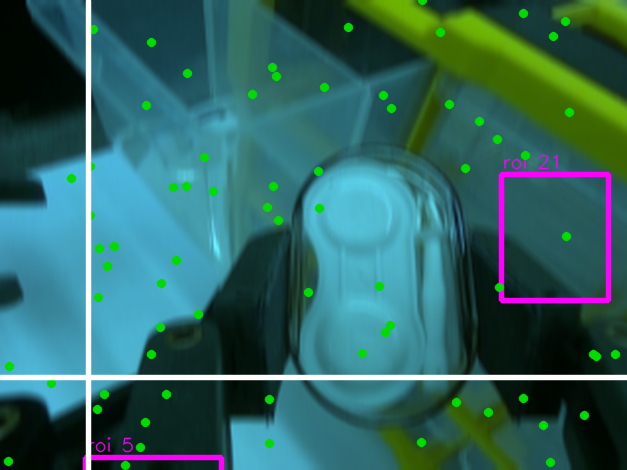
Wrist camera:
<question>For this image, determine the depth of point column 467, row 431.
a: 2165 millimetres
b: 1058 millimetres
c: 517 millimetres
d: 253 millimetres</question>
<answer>d</answer>
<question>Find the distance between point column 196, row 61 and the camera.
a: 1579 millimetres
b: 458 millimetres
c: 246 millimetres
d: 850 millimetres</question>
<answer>c</answer>
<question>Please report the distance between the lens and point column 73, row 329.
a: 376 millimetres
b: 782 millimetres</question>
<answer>a</answer>
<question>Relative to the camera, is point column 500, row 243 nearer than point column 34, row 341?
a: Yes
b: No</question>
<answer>a</answer>
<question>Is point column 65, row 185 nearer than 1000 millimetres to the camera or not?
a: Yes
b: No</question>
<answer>a</answer>
